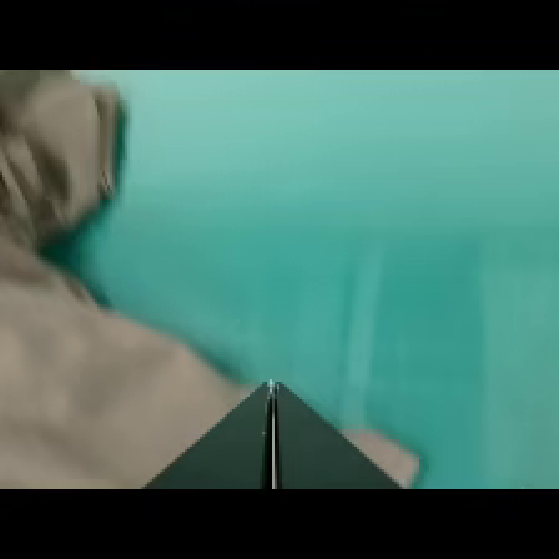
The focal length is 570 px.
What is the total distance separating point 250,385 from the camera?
403mm

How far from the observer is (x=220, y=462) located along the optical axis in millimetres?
113

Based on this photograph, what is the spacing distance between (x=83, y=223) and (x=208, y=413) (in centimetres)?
20.1

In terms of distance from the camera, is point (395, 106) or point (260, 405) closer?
point (260, 405)

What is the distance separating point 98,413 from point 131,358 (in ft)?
0.148

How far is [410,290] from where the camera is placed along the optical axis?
40.0 cm

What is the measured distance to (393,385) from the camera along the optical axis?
15.10 inches

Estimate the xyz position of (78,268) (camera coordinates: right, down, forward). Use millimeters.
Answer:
(-134, -34, 466)

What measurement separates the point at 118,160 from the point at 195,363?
0.204 m

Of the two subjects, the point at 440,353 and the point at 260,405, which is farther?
the point at 440,353

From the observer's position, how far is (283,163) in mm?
462

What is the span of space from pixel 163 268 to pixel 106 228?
0.066 metres

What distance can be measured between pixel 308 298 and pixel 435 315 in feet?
0.290

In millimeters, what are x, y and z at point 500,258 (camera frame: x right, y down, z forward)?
(178, -36, 397)

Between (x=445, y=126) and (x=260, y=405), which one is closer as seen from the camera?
(x=260, y=405)

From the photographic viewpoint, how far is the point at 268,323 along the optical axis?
1.367 ft

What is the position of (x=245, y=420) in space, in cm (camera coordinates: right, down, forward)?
(0.1, 2.7, 13.9)

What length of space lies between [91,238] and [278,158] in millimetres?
167

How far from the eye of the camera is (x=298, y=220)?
1.444ft

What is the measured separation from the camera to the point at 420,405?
1.230 feet

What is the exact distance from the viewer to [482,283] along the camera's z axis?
394mm
